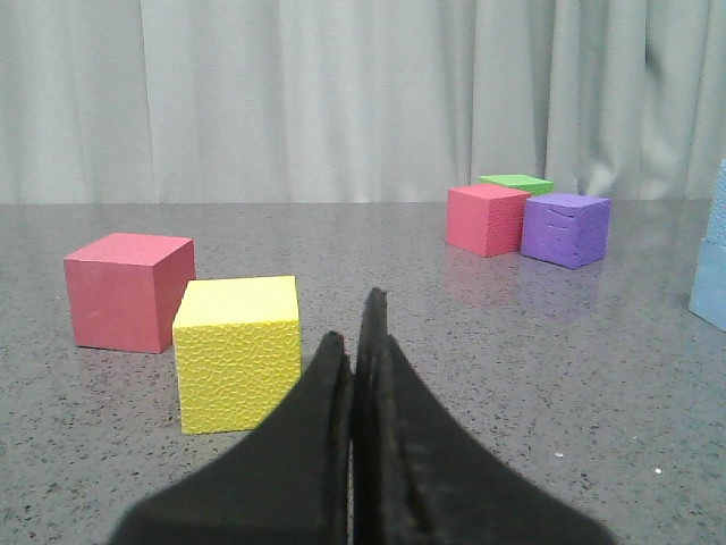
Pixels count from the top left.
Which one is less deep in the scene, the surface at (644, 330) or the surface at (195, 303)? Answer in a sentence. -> The surface at (195, 303) is nearer the lens.
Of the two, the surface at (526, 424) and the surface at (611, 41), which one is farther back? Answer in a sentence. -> The farther one is the surface at (611, 41).
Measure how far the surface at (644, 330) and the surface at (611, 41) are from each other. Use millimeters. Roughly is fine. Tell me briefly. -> ~520 millimetres
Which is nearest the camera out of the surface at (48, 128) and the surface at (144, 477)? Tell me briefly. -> The surface at (144, 477), by the look of it.
